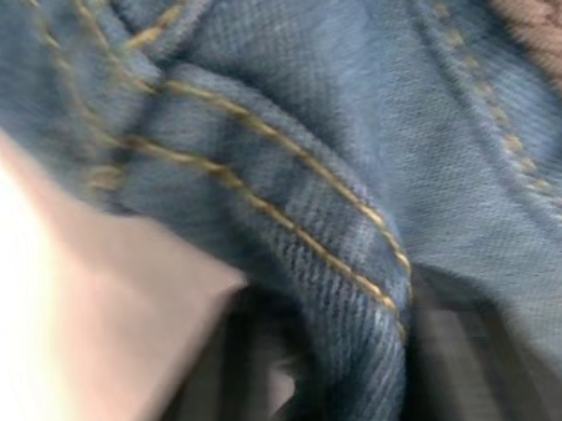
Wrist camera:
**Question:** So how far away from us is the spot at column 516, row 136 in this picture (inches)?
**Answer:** Roughly 3.7 inches.

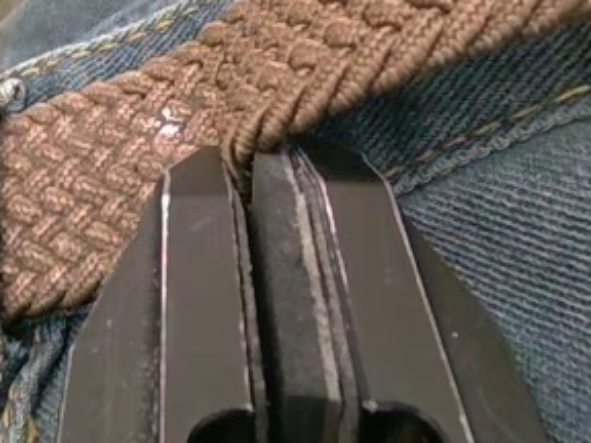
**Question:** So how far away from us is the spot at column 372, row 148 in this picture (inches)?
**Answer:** Roughly 3.8 inches.

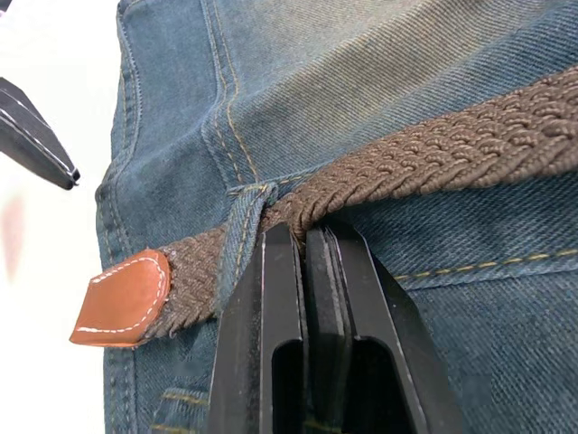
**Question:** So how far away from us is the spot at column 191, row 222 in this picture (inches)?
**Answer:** Roughly 5.1 inches.

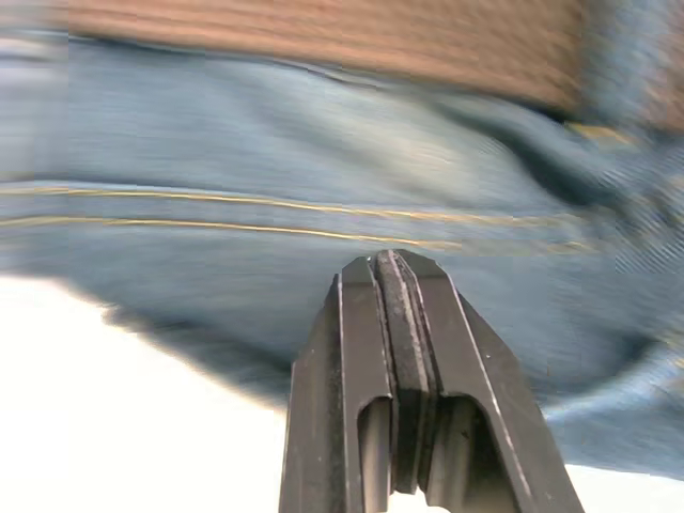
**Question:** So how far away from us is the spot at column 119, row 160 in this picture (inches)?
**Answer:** Roughly 4.6 inches.

